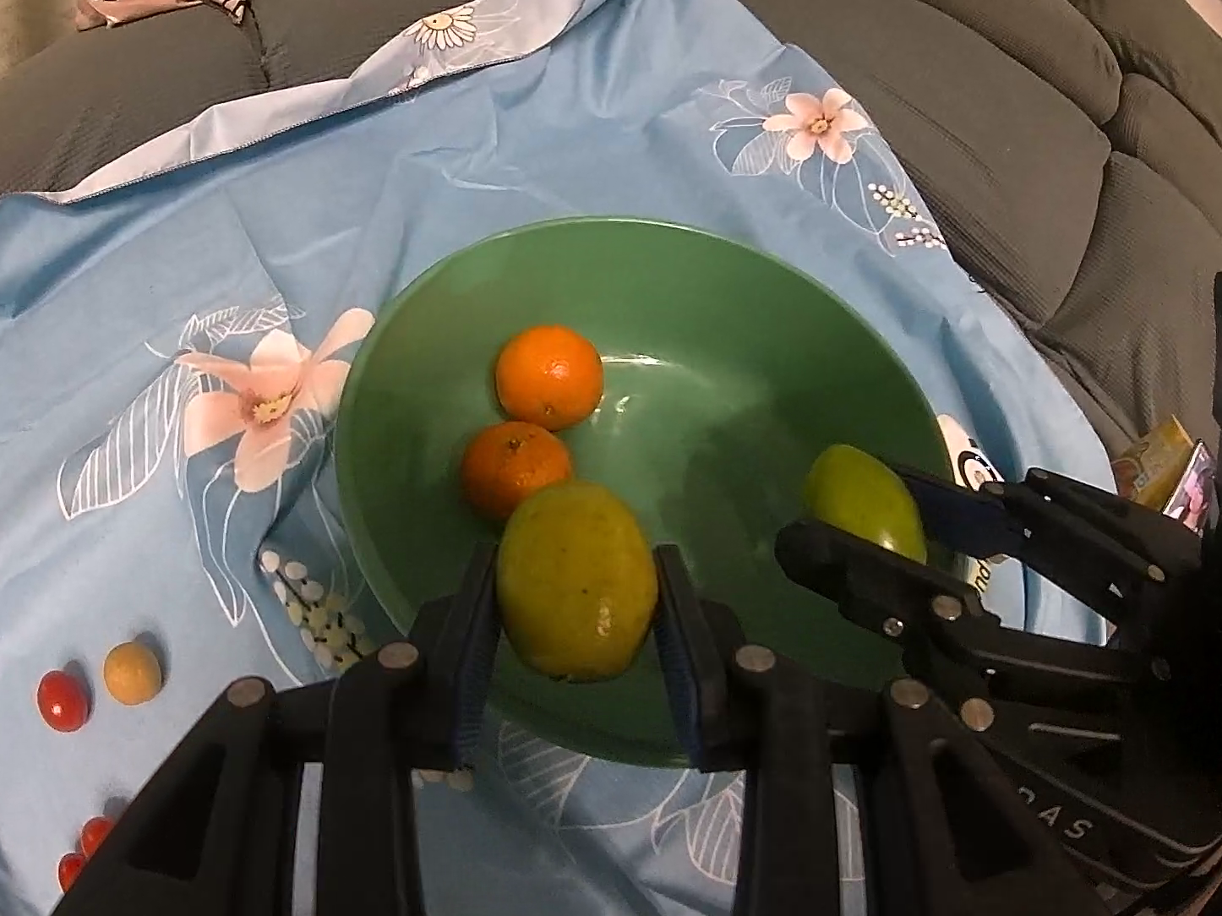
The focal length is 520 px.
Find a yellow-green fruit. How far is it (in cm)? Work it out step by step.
Location: (574, 557)
Edge pixels: (498, 596), (654, 567)
Size in pixels = √((654 − 498)² + (596 − 567)²) = 159 px
Real size ≈ 3.1 cm
Distance from the camera = focal length × real size ÷ size in pixels = 520 × 3.1 ÷ 159 = 10.1 cm
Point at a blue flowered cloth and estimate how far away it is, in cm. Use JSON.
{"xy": [151, 412], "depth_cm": 17.1}
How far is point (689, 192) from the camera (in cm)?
40.6
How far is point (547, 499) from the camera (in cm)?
10.9
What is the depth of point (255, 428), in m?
0.184
